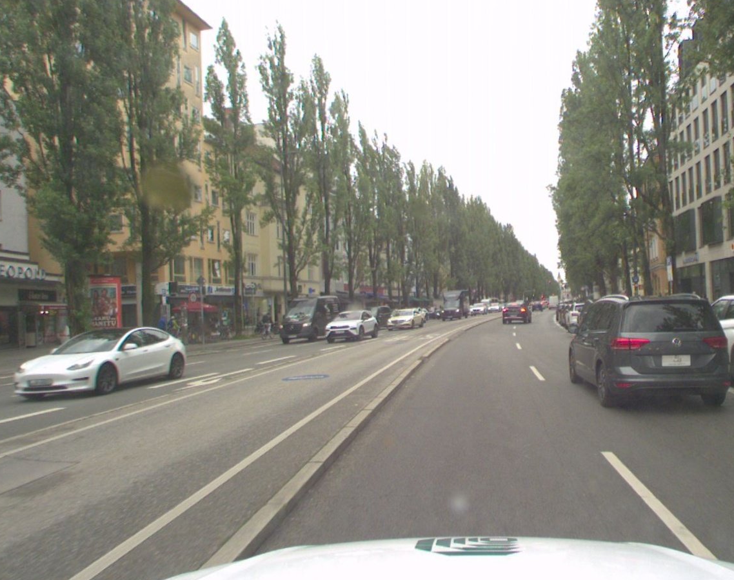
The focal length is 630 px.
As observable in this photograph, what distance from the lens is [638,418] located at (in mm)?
7773

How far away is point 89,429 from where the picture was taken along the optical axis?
8.79 m

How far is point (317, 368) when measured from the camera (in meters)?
15.7

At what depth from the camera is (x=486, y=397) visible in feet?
32.8

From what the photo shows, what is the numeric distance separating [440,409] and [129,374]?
8901mm

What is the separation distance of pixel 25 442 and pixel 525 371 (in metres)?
9.29

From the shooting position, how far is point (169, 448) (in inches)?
273

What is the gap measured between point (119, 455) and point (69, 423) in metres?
4.12

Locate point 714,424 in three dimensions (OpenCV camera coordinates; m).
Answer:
(4.33, 1.65, 7.18)

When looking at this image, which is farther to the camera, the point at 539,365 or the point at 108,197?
the point at 108,197

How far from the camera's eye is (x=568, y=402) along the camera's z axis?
364 inches

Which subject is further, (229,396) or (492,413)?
(229,396)

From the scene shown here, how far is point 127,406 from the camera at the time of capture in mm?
11958

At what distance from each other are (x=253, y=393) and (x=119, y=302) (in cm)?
2453

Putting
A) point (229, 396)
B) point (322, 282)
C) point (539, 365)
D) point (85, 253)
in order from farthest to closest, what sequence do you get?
point (322, 282), point (85, 253), point (539, 365), point (229, 396)

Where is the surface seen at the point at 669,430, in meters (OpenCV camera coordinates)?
(3.57, 1.62, 6.84)

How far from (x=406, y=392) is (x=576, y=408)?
11.2 feet

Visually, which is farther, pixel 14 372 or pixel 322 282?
pixel 322 282

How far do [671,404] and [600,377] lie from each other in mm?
1060

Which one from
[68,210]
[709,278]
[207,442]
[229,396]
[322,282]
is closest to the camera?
[207,442]

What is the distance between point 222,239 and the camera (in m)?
55.0

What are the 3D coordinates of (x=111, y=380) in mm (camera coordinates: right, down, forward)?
(-5409, 1960, 14652)

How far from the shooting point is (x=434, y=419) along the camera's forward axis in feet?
27.3
